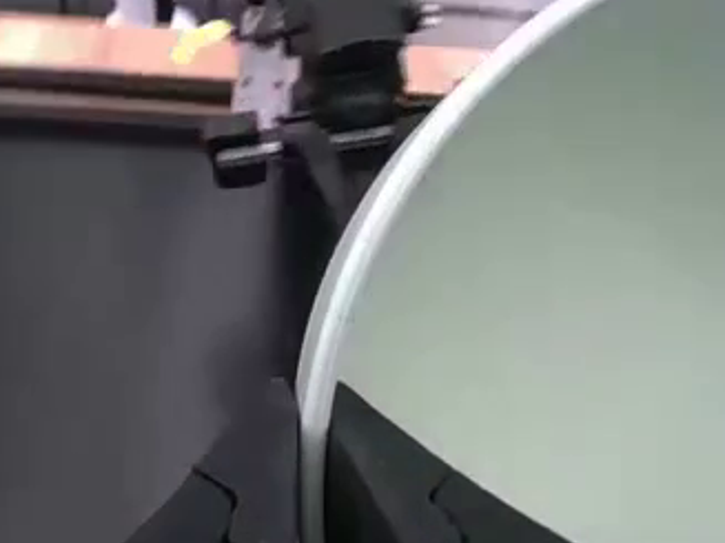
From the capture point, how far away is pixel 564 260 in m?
0.133

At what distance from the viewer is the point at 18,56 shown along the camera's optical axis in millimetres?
692

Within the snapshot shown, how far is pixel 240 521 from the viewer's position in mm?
62

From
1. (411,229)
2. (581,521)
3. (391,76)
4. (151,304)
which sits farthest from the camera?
(151,304)

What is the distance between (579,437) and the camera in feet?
0.480

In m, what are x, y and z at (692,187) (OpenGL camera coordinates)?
(0.057, 0.015, -0.138)

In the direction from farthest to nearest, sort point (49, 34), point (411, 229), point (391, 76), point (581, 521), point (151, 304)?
point (49, 34) → point (151, 304) → point (391, 76) → point (581, 521) → point (411, 229)

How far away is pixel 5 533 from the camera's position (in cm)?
40.1

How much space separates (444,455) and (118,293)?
44.9cm

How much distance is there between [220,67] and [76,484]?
43.9 cm

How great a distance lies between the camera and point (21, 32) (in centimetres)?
72.0

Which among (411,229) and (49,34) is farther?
(49,34)

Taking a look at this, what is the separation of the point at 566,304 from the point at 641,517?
1.91 inches

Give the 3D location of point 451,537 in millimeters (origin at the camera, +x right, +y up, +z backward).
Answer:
(7, -23, -63)

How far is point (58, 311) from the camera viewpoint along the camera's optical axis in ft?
1.674

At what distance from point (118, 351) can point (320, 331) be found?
17.38 inches

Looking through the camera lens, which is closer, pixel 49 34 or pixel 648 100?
pixel 648 100

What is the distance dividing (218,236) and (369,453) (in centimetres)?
52.1

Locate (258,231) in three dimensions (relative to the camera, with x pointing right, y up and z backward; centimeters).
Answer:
(-8.8, 3.3, -59.3)

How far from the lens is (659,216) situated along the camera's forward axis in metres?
0.138

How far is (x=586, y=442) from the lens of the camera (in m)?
0.147

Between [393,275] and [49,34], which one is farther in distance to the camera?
[49,34]

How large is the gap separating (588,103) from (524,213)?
0.019 m
